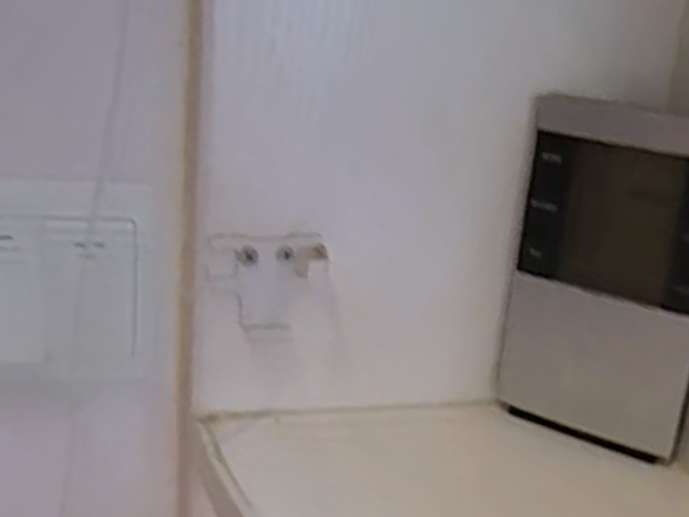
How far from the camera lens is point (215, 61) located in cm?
32.4

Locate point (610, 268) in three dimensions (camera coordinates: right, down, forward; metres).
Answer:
(0.109, 0.004, 0.349)

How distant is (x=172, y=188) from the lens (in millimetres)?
354

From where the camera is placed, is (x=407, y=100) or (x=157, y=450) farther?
(x=157, y=450)

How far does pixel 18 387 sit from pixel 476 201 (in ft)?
0.680

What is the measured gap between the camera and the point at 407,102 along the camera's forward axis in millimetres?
354

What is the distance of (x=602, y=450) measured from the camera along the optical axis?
1.223 feet

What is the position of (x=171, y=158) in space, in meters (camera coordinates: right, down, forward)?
(-0.069, -0.040, 0.350)

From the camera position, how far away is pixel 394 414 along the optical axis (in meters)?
0.384

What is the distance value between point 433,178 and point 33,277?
0.550ft

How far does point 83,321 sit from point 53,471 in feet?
0.240

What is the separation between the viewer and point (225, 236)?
34.5 cm

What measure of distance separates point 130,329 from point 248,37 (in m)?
0.131

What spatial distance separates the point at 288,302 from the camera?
1.187ft

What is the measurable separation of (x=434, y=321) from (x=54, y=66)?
0.700ft

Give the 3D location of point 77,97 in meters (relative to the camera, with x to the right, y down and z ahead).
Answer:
(-0.128, -0.077, 0.419)

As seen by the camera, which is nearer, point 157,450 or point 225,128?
point 225,128

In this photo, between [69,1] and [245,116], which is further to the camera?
[69,1]

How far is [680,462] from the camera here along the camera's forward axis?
0.354 metres

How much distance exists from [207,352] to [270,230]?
0.189 ft

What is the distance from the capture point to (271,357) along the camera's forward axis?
36.6 centimetres
